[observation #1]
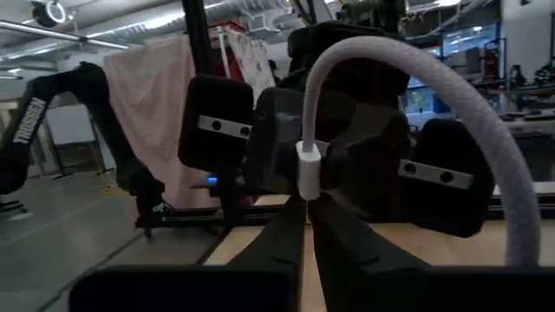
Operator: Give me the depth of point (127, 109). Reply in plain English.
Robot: Depth: 2.24 metres.
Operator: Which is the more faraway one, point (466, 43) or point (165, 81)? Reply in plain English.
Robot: I'd go with point (466, 43).
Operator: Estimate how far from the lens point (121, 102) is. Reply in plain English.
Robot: The depth is 2.25 metres.
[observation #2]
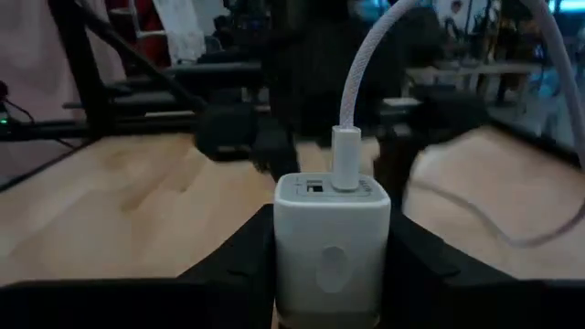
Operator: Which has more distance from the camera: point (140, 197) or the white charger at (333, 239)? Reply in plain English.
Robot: The more distant is point (140, 197).
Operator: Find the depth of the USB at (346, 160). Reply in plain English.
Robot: I'd estimate 0.08 metres.
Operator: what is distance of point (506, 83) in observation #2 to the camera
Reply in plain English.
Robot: That's 3.31 metres.
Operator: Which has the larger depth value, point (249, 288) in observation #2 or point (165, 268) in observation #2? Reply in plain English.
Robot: That would be point (165, 268) in observation #2.
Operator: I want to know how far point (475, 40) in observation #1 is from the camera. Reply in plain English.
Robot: Point (475, 40) in observation #1 sits about 4.24 metres away.
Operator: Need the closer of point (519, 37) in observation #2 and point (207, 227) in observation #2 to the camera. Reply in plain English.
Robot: Point (207, 227) in observation #2, by the look of it.
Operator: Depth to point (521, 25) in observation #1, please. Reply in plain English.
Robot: It's about 3.81 metres away.
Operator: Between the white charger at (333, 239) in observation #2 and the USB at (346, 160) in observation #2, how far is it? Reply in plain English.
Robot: ~0.02 metres
